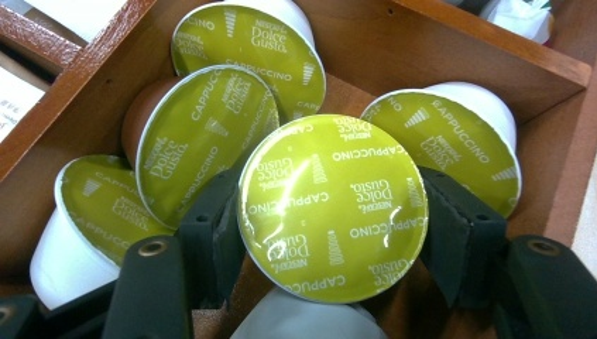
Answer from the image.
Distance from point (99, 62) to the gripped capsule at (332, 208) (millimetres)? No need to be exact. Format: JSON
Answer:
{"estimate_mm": 72}
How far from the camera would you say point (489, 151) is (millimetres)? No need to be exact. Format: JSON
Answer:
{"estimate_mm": 81}
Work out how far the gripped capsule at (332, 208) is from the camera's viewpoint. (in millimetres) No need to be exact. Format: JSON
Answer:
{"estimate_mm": 73}
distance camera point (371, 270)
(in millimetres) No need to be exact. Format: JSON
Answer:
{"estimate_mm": 72}
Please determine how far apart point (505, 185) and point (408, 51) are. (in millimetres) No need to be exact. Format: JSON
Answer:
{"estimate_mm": 53}
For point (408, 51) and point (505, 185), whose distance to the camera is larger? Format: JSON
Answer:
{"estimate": "point (408, 51)"}
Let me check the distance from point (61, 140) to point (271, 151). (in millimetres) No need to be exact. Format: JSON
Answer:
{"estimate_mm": 56}
